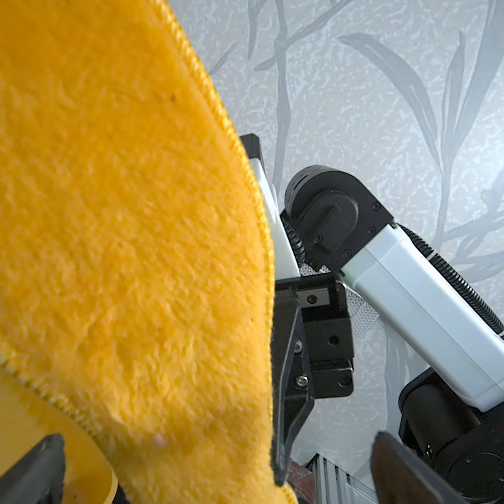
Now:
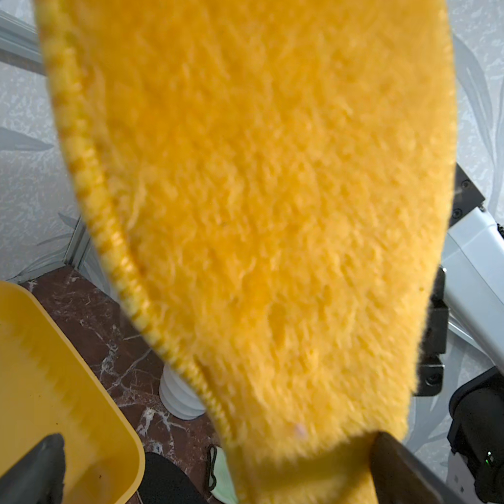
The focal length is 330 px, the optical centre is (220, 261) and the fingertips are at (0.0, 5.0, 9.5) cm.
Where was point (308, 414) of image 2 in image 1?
[168, 425]
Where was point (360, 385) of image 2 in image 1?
[214, 398]
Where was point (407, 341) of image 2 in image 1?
[250, 360]
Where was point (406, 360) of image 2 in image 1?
[254, 375]
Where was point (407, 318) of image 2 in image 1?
[245, 342]
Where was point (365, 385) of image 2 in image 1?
[219, 398]
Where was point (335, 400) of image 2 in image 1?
[191, 412]
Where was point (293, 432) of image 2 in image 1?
[155, 441]
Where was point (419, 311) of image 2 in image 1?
[257, 336]
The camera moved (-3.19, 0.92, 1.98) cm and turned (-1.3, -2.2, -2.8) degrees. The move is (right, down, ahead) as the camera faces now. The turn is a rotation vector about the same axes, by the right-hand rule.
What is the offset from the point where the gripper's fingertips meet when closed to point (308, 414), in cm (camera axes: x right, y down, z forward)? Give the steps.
In image 1: (168, 425)
Lens distortion: small
With the camera's turn undone = (168, 425) rotated by (1.3, 2.2, 2.8) degrees = (174, 412)
Disparity in x = 174 - 308 = -134 px
Pixels from centre = 174 - 220 = -46 px
Depth = (focal length * move right - pixels from centre * move ahead) / disparity = (330 * (-3.19) - (-46) * 1.98) / (-134) = (-1052.7 - (-91.08)) / (-134) = -961.62 / (-134) = 7.2 cm
Right of the camera ~ 1.9 cm
Down from the camera ~ 3.1 cm
Offset = (right, down, depth) - fingertips = (1.9, 3.1, 7.2) - (0.0, 5.0, 9.5) = (1.9, -1.9, -2.3) cm
Between the fingers? no
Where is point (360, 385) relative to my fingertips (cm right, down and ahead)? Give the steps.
In image 1: (214, 398)
Lens distortion: small
With the camera's turn undone = (214, 398) rotated by (1.3, 2.2, 2.8) degrees = (220, 389)
Disparity in x = 220 - 360 = -140 px
Pixels from centre = 220 - 220 = 0 px
Depth = (focal length * move right - pixels from centre * move ahead) / disparity = (330 * (-3.19) - 0 * 1.98) / (-140) = (-1052.7 - 0) / (-140) = -1052.7 / (-140) = 7.5 cm
Right of the camera ~ 3.2 cm
Down from the camera ~ 2.6 cm
Offset = (right, down, depth) - fingertips = (3.2, 2.6, 7.5) - (0.0, 5.0, 9.5) = (3.2, -2.4, -2.0) cm
Between the fingers? no
